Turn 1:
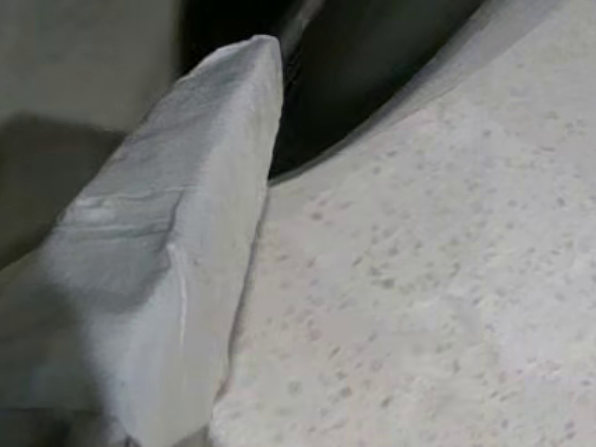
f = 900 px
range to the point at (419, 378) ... 29.1 centimeters
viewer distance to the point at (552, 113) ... 35.0 centimeters
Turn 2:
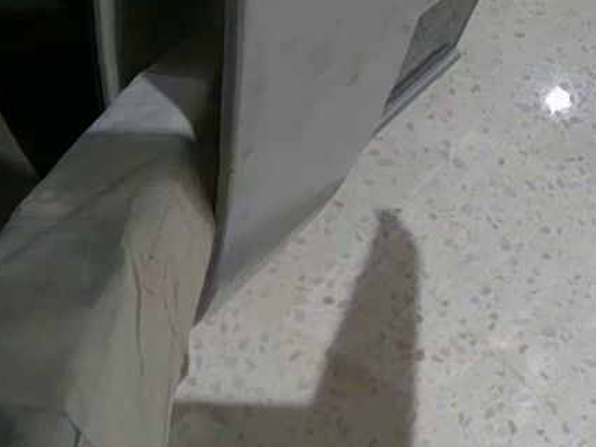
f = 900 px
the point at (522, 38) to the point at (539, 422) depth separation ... 5.9 centimeters
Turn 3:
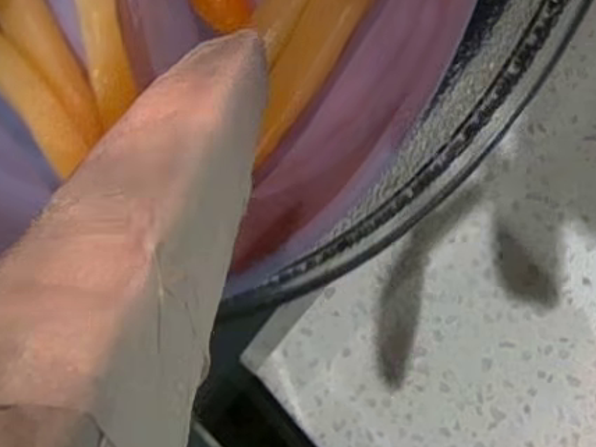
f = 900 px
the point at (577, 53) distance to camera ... 20.4 centimeters
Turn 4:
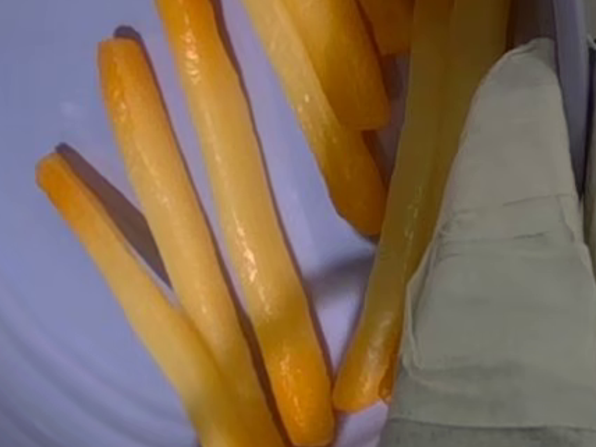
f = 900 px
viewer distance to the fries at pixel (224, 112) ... 18.1 centimeters
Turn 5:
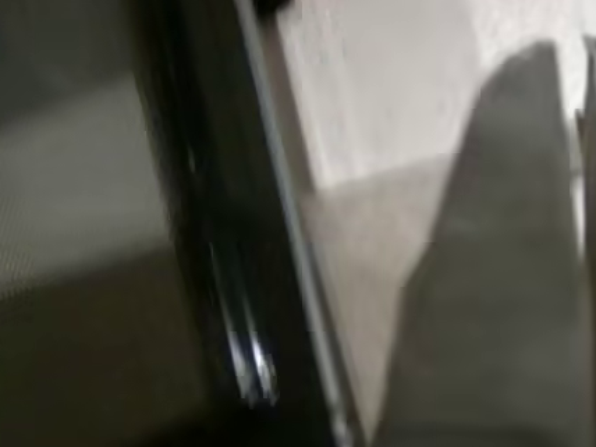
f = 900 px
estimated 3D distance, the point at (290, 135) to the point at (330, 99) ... 3.8 centimeters
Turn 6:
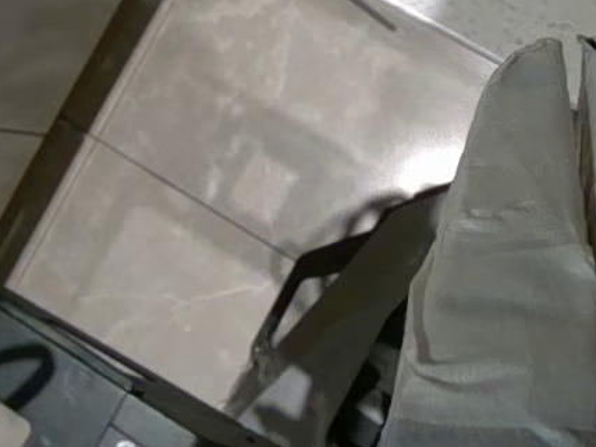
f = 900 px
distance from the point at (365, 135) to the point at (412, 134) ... 6.9 centimeters
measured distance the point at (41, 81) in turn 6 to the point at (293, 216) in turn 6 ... 37.5 centimeters
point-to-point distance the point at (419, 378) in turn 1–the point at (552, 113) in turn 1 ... 12.7 centimeters
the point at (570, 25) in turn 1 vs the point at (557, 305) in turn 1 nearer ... the point at (557, 305) in turn 1
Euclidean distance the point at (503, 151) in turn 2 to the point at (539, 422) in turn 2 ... 9.3 centimeters
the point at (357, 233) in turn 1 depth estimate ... 30.1 centimeters
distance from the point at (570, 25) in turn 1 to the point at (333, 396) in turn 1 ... 19.6 centimeters
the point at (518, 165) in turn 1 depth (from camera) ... 33.5 centimeters
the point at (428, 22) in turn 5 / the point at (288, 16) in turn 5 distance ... 9.0 centimeters
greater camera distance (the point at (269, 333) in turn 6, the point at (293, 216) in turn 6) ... the point at (293, 216) in turn 6
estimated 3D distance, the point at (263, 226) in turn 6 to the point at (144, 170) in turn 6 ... 20.4 centimeters
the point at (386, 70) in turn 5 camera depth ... 45.2 centimeters
